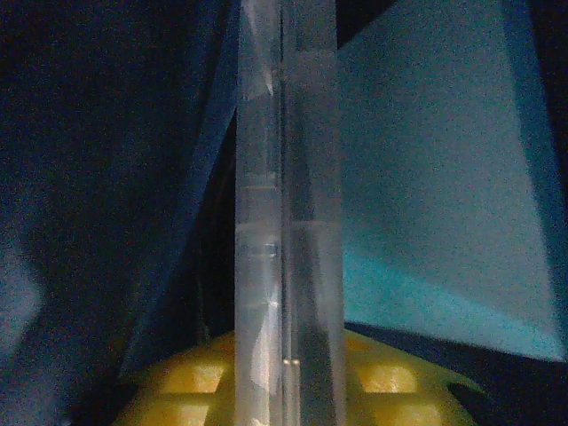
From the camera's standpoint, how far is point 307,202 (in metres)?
0.06

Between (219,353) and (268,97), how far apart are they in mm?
54

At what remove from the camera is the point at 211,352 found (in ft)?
0.24

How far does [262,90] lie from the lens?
0.06 metres

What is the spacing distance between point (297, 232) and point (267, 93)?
27 mm

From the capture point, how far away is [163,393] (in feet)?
0.20

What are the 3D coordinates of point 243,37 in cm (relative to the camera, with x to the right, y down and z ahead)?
(-0.8, -3.4, 6.6)

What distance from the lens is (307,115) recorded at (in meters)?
0.06

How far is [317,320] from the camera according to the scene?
57 millimetres

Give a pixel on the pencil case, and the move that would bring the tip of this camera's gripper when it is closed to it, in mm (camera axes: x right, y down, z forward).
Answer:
(284, 177), offset (-2, -41, -31)

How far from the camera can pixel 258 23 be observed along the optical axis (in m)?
0.07

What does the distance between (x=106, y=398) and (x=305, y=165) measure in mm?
53

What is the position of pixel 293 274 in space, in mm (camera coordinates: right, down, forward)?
(1, 10, 59)

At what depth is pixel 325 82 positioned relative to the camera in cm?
6.5
